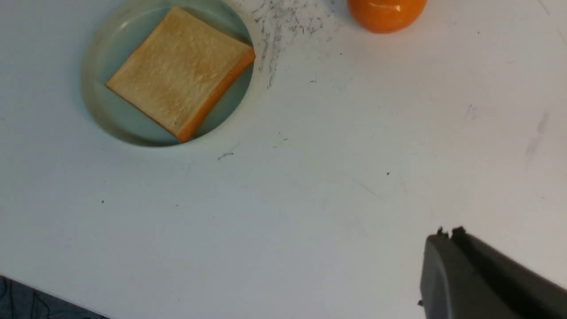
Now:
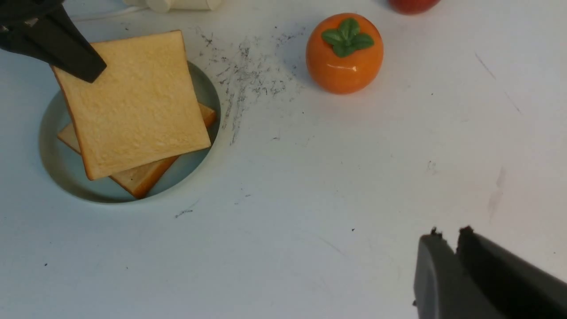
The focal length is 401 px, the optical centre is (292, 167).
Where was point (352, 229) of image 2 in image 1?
[387, 173]
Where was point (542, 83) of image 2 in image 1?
out of view
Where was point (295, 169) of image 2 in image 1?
[332, 113]
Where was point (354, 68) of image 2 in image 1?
[398, 7]
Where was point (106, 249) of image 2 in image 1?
[156, 189]
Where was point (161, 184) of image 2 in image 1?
[203, 128]
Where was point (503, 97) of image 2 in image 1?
[553, 36]
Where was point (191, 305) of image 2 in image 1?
[236, 241]
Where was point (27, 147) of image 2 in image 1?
[70, 90]
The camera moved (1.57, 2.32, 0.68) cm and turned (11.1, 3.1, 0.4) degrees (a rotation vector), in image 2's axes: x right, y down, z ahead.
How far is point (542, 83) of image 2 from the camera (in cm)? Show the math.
In image 1: out of view, so can't triangulate
Depth by eye ≈ 45.9 cm
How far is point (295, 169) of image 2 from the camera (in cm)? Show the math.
In image 1: (332, 113)
Lens distortion: small
Without the rotation = (332, 113) rotated by (-11.1, -3.1, -0.4) degrees = (310, 191)
Parallax in y = 191 - 169 = 22 px
Pixels from centre = 191 - 167 = 24 px
Depth = (focal length × move down - pixels from centre × move ahead) / parallax = (401 × 2.32 - 24 × 0.68) / 22 = (930.32 - 16.32) / 22 = 914 / 22 = 41.5 cm
